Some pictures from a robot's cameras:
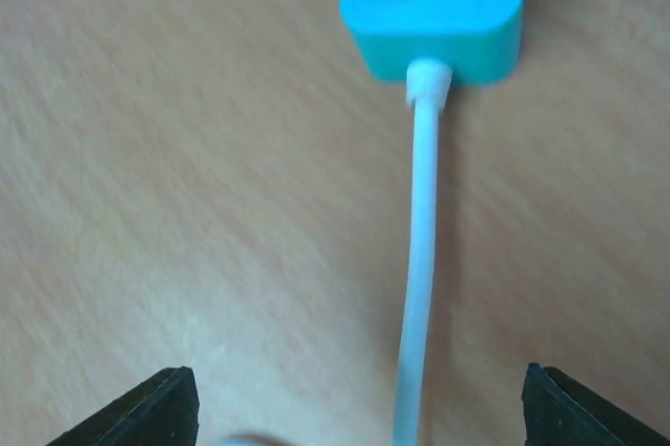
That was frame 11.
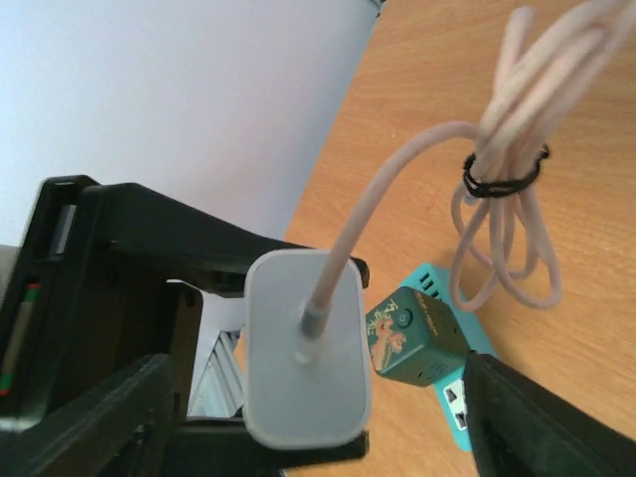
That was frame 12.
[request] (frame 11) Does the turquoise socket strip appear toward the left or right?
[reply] Right.
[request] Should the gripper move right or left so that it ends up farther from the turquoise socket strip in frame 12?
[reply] Left.
